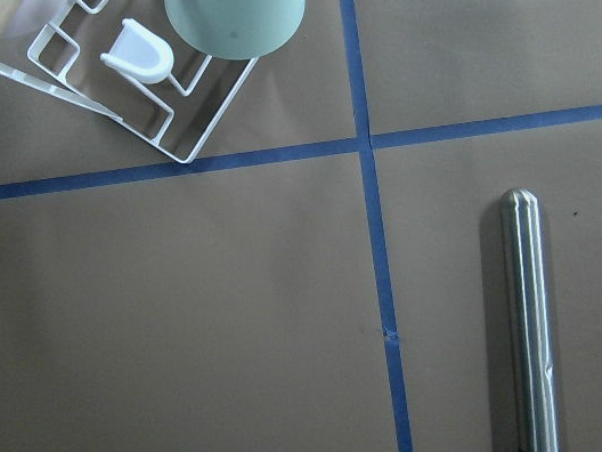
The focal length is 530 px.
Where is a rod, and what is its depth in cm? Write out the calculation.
Location: (529, 325)
Edge pixels: (510, 322), (550, 319)
Size in the image = sqrt((550 - 510)**2 + (322 - 319)**2) = 40 px
Physical size ~ 2.6 cm
Distance from the camera = focal length * physical size / size in the image = 530 * 2.6 / 40 = 34.5 cm
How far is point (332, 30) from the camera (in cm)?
36.6
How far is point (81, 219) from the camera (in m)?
0.368
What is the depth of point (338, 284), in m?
0.366
